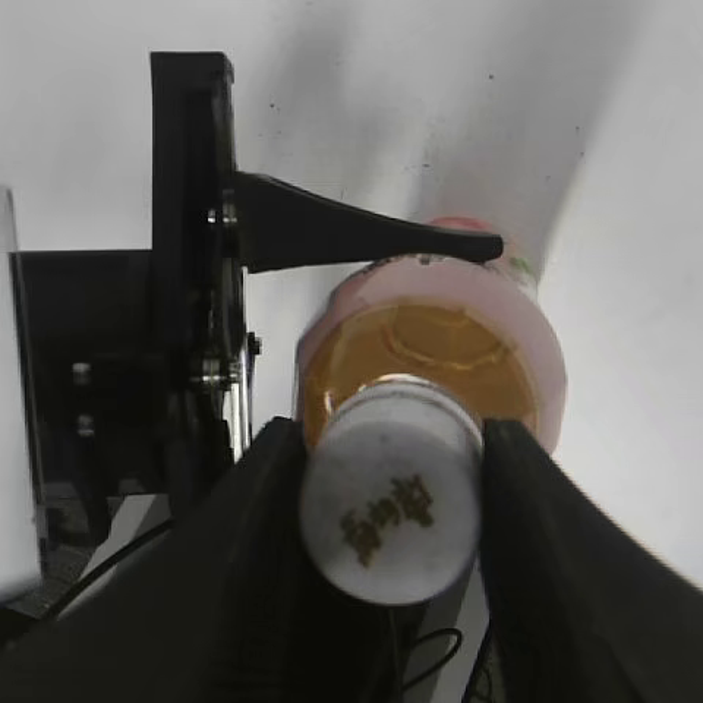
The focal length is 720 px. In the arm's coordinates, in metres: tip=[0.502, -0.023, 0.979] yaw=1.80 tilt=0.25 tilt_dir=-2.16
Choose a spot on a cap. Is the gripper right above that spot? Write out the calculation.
Cap: pixel (391, 513)
Going straight down, the gripper lands at: (395, 475)
Error right in the picture ≈ 0.002 m
Error up in the picture ≈ 0.001 m
Picture right, in the arm's axes = (cos(yaw), sin(yaw)) = (cos(1.80), sin(1.80)) = (-0.227, 0.974)
Picture up, in the arm's axes = (-sin(yaw), cos(yaw)) = (-0.974, -0.227)
Move = error right × picture right + error up × picture up = 0.002 × (-0.227, 0.974) + 0.001 × (-0.974, -0.227) = (-0.001, 0.002) m
Goal = tip + move = (0.502, -0.023) + (-0.001, 0.002) = (0.501, -0.021) m
Distance to move = √((-0.001)² + 0.002²) = 0.002 m
Lined up (within 0.02 m)? 0.002 < 0.02, so yes
